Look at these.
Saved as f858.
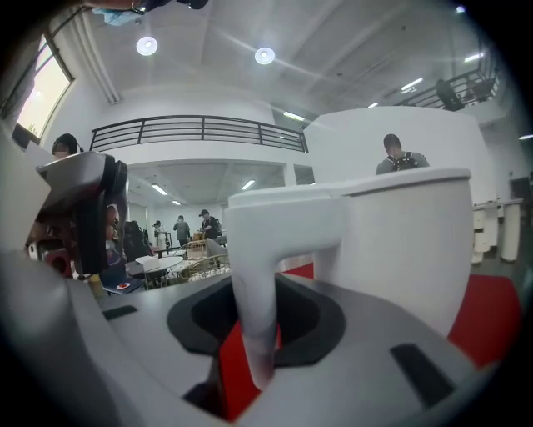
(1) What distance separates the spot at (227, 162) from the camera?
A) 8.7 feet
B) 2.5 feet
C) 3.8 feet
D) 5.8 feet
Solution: A
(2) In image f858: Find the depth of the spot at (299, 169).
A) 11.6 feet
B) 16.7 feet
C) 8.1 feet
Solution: A
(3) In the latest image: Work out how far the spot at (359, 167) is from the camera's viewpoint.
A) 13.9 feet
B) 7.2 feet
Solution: B
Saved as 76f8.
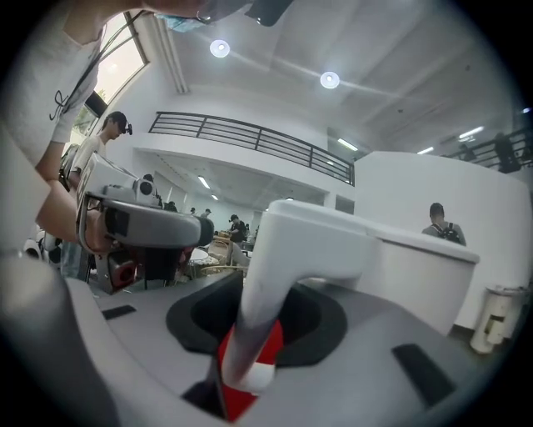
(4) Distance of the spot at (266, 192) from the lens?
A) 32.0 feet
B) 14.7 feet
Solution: B
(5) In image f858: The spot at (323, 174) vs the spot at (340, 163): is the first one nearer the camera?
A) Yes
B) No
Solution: B
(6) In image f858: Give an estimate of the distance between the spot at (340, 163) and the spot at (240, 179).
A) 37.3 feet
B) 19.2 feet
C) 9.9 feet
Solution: C
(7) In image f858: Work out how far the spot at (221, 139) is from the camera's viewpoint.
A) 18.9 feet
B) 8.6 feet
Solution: B
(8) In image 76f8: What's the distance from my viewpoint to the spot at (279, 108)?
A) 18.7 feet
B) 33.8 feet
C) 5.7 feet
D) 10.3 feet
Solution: D
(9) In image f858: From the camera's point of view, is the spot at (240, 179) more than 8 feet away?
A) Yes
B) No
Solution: A
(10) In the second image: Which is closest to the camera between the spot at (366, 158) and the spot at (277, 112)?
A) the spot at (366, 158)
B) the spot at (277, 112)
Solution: A
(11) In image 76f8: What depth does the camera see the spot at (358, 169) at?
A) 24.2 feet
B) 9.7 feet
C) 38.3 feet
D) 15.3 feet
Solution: B
